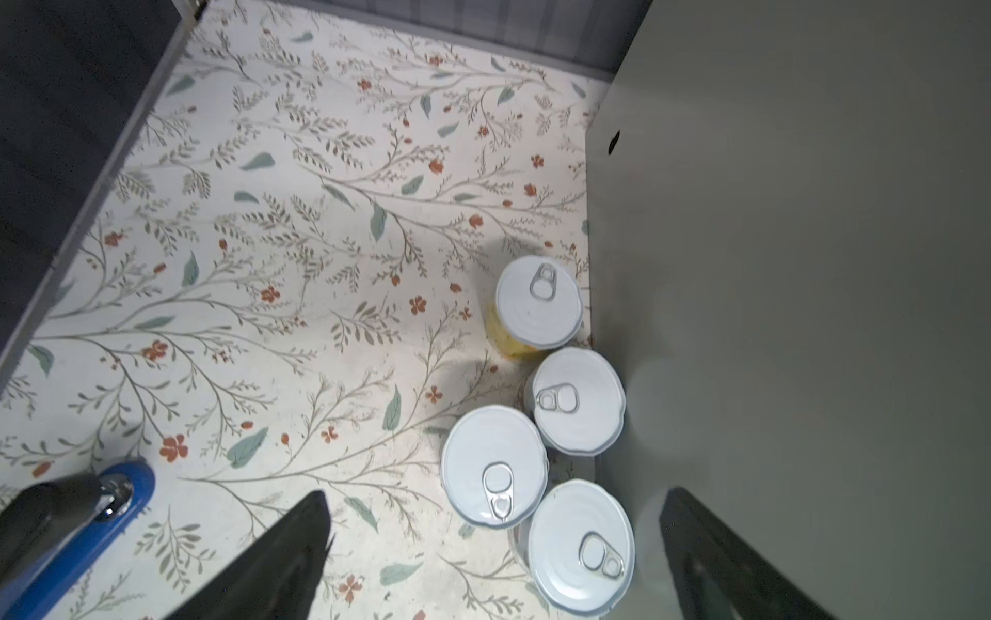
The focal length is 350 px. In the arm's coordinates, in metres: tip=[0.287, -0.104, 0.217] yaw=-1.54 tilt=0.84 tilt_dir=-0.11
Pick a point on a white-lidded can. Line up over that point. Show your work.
White-lidded can: pixel (493, 457)
Spot straight below the gripper: (455, 477)
Offset right in the picture ≈ 0.026 m
Offset up in the picture ≈ 0.011 m
Picture right, in the arm's axes = (cos(yaw), sin(yaw)) = (cos(-1.54), sin(-1.54)) = (0.031, -1.000)
Picture up, in the arm's axes = (-sin(yaw), cos(yaw)) = (1.000, 0.031)
Move = offset right × picture right + offset up × picture up = 0.026 × (0.031, -1.000) + 0.011 × (1.000, 0.031) = (0.012, -0.026) m
Goal = tip + move = (0.287, -0.104) + (0.012, -0.026) = (0.299, -0.130) m
Distance to move = √(0.012² + (-0.026)²) = 0.029 m
Already lined up (within 0.02 m)? 0.029 ≥ 0.02, so no
